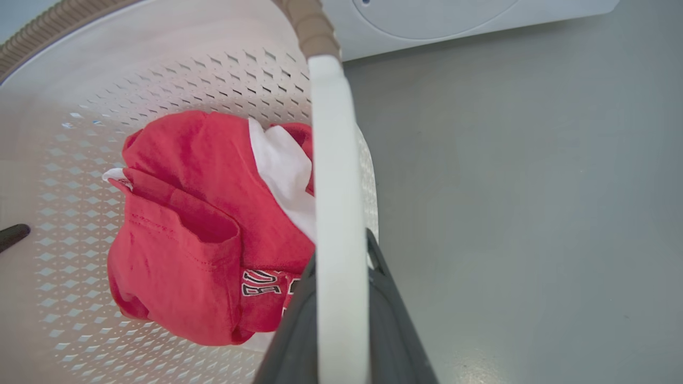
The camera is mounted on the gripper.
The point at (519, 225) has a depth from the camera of 7.3 in.
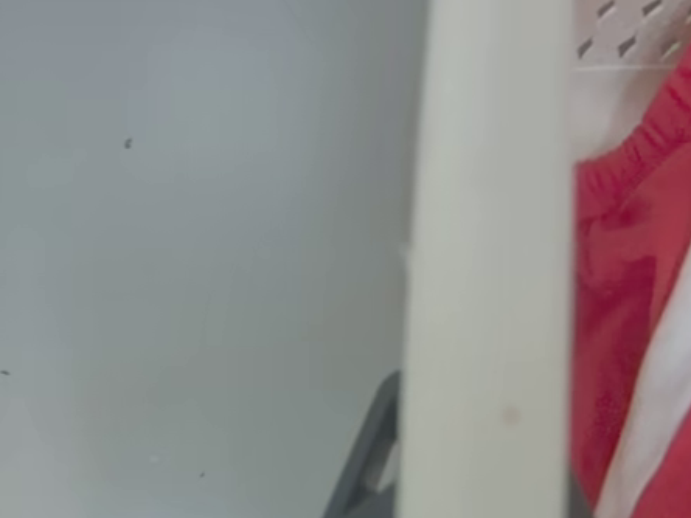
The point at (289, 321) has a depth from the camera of 7.5 in.
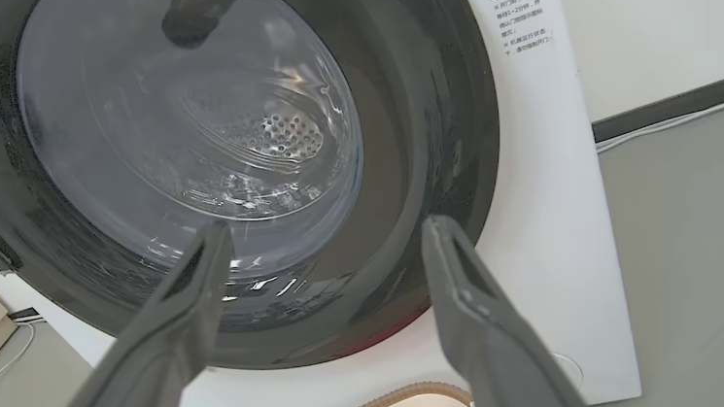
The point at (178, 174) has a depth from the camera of 17.5 in.
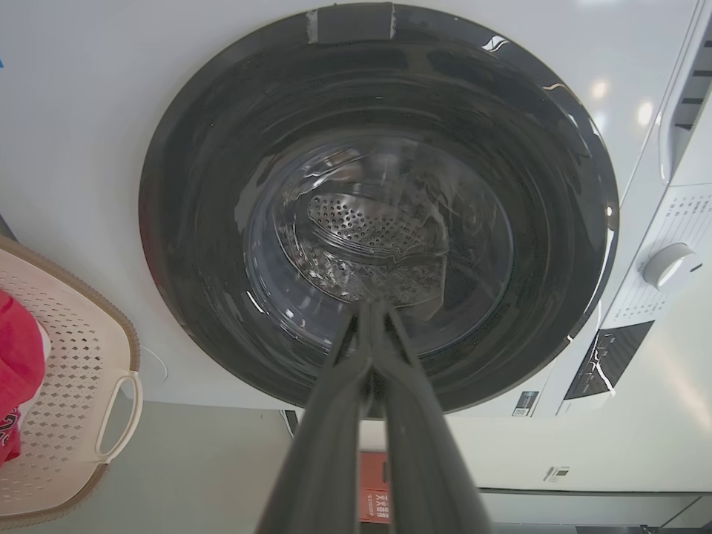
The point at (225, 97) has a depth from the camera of 12.7 in.
